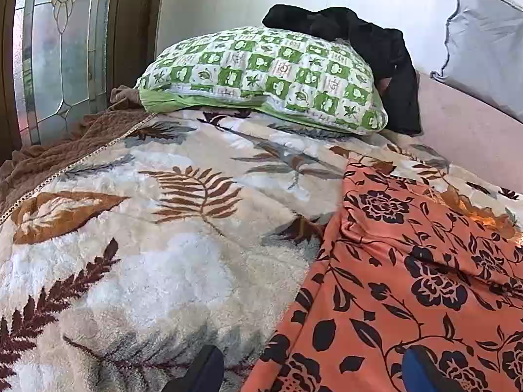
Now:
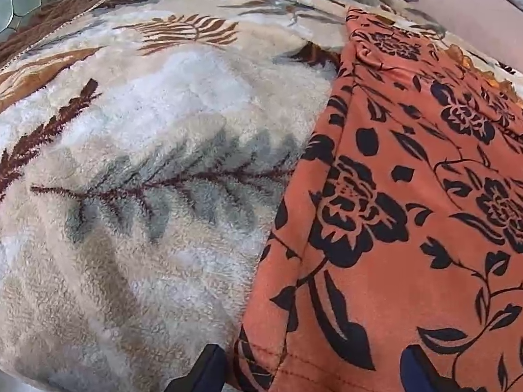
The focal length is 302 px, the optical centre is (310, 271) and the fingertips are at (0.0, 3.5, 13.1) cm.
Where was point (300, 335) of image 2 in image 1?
out of view
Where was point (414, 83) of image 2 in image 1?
[390, 256]
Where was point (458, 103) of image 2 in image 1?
[430, 272]
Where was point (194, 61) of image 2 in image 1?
[192, 246]
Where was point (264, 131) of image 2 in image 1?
[237, 327]
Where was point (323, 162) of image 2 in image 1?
[276, 362]
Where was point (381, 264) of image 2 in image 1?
out of view
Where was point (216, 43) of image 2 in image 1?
[217, 216]
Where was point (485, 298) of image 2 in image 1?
out of view
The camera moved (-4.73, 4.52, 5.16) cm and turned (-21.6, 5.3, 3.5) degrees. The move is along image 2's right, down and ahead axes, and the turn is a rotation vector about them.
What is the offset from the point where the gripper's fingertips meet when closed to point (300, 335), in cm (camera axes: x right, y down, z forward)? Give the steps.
In image 1: out of view, so can't triangulate
Depth by eye ~ 12.0 cm
Right of the camera = (x - centre x) * depth / focal length = (300 - 310) * 12.0 / 302 = -0.4 cm
Down from the camera = (y - centre y) * depth / focal length = (335 - 271) * 12.0 / 302 = 2.5 cm
From the fingertips = (right, down, depth) - fingertips = (-0.4, 2.5, 12.0) - (0.0, 3.5, 13.1) = (-0.4, -1.0, -1.1) cm
Between the fingers? maybe
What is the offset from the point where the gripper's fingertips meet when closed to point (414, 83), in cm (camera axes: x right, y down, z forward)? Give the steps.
In image 1: (390, 256)
Lens distortion: too large to triangulate
Depth by eye ~ 23.1 cm
Right of the camera ~ 9.7 cm
Down from the camera ~ -17.7 cm
From the fingertips = (right, down, depth) - fingertips = (9.7, -17.7, 23.1) - (0.0, 3.5, 13.1) = (9.7, -21.2, 10.0) cm
Between the fingers? no
